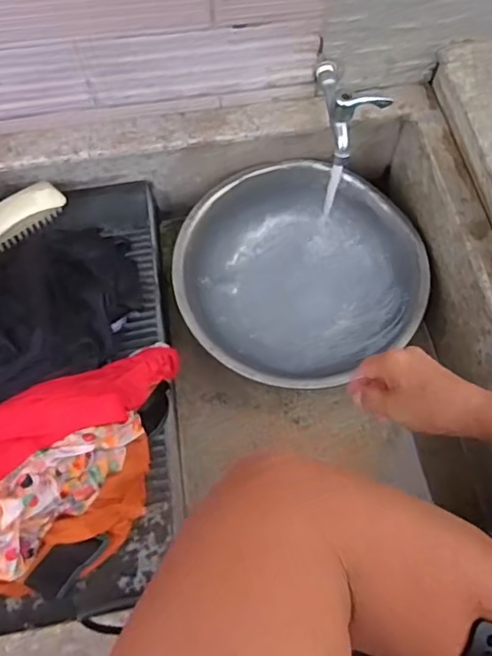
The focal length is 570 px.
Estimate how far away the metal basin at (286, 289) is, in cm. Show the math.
Edge pixels: (171, 275), (431, 275)
Actual span ≈ 36.2 cm
Span in the image = 431 - 171 = 260 px
Depth = focal length · actual span / span in the image = 570 · 36.2 / 260 = 79.4 cm
